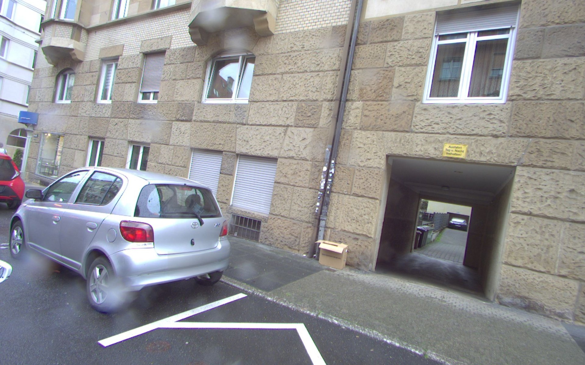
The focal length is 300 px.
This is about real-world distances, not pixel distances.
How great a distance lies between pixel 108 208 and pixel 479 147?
19.6 feet

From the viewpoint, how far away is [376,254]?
658 centimetres

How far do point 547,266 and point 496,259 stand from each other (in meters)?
1.52

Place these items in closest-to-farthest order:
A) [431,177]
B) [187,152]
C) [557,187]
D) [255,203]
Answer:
[557,187], [255,203], [431,177], [187,152]

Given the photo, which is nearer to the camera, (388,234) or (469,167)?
(469,167)

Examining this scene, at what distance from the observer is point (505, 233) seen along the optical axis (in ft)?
17.7

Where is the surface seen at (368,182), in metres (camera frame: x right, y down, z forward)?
(1.57, -0.15, 6.34)

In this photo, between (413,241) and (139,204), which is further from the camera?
(413,241)

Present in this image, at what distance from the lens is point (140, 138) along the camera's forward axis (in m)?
10.6

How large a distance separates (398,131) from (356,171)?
1.15 metres

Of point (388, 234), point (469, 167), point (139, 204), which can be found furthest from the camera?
point (388, 234)

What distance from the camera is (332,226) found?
21.8 feet

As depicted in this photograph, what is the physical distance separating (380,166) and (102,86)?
40.5ft

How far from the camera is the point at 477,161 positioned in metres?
5.38

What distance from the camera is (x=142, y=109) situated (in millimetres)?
10636

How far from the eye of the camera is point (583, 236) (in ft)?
15.1

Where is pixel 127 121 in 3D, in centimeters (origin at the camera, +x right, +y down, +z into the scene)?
(-615, -245, 1110)

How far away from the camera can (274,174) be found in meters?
7.68

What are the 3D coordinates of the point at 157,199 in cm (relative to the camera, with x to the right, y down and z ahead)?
(-162, 10, 357)

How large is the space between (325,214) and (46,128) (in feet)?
50.6

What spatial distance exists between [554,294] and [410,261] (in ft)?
22.3

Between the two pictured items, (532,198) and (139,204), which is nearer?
(139,204)

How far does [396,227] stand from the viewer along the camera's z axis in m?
10.9
